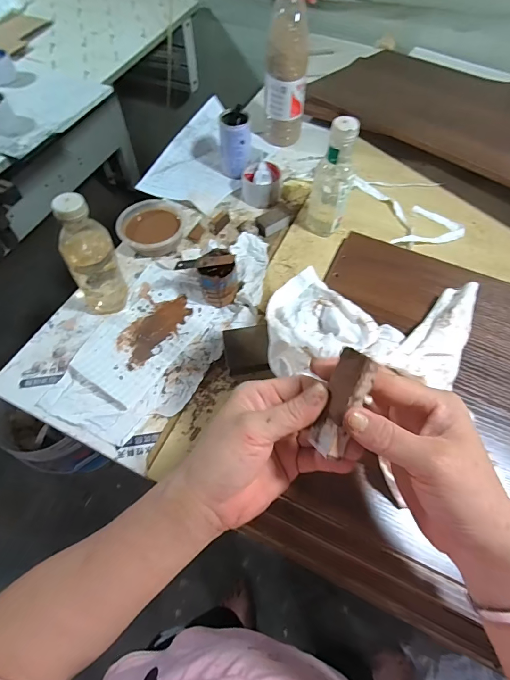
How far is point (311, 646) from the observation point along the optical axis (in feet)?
3.627

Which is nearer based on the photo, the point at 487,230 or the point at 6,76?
the point at 487,230

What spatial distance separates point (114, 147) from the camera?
68.20 inches

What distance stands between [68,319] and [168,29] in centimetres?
106.1

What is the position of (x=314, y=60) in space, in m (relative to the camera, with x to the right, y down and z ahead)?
(0.185, -0.865, 1.154)

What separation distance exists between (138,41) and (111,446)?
125.1 cm

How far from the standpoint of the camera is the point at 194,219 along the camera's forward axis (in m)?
0.779

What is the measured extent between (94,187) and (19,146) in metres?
1.158

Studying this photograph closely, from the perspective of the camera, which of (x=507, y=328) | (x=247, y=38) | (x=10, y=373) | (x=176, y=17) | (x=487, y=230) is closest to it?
(x=507, y=328)

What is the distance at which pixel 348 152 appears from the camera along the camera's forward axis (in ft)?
1.988

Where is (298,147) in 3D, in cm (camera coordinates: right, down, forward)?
(10.6, -47.0, 90.9)

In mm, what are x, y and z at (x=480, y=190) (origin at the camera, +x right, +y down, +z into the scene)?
(484, -321, 801)

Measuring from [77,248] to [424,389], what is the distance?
51.5 cm

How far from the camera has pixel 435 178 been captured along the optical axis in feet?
2.726

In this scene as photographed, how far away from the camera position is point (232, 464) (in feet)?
0.779

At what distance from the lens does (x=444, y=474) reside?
20.2 centimetres

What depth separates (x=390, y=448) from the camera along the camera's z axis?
0.216 m

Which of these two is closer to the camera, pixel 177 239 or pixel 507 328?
pixel 507 328

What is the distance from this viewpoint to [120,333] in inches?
24.44

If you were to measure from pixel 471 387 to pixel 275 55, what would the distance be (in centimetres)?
74.4

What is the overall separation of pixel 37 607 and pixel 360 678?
121.7 centimetres

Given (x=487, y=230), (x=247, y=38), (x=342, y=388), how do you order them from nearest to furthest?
(x=342, y=388) → (x=487, y=230) → (x=247, y=38)

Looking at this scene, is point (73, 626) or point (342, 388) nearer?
point (342, 388)
